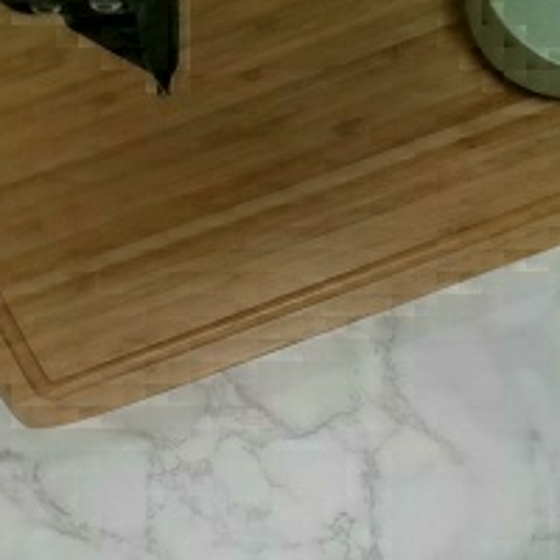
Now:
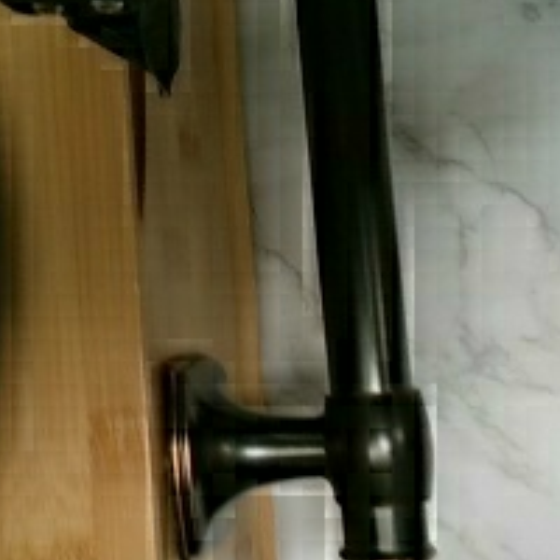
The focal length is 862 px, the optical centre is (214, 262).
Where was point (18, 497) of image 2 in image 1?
out of view
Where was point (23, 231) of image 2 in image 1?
out of view
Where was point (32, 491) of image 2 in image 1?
out of view
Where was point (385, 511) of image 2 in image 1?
out of view
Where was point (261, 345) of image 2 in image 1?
out of view
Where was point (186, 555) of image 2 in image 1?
out of view
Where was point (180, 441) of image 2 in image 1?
out of view
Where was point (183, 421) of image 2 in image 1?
out of view
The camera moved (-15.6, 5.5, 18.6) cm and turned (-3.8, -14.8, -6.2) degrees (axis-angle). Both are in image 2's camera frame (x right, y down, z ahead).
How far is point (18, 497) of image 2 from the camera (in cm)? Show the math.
Same point in image 1: out of view, so can't triangulate
Depth ~ 20.0 cm
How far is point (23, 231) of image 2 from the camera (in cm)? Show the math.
Same point in image 1: out of view, so can't triangulate
Depth ~ 20.3 cm
